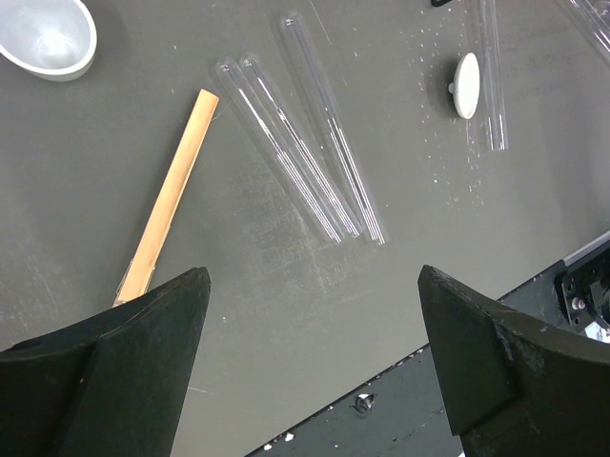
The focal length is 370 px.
Along the approach axis only, how far from the fingertips to the small white round disc?
(A) 17.2 inches (B) 8.5 inches (C) 4.2 inches (D) 34.7 inches
(B) 8.5 inches
Along the approach axis only, how far from the fingertips to the wooden stick?
(A) 1.5 inches (B) 1.0 inches (C) 2.3 inches (D) 3.5 inches
(A) 1.5 inches
hmm, the wooden stick... left of my hand or right?
(A) right (B) left
(B) left
left or right to line up w/ the small white round disc?
(A) right (B) left
(A) right
